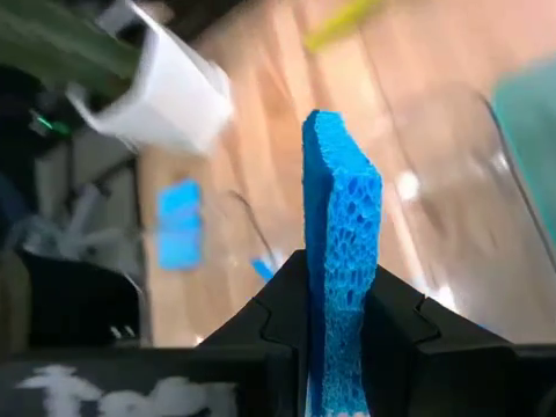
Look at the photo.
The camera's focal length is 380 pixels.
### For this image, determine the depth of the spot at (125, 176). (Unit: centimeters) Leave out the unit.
211.6

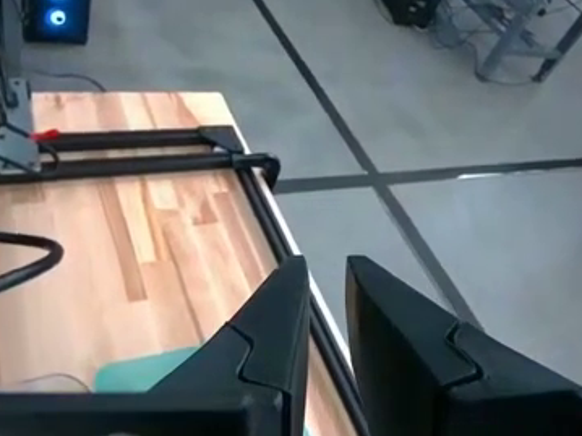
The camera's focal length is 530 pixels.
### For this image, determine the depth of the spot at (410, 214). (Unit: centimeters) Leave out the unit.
227.0

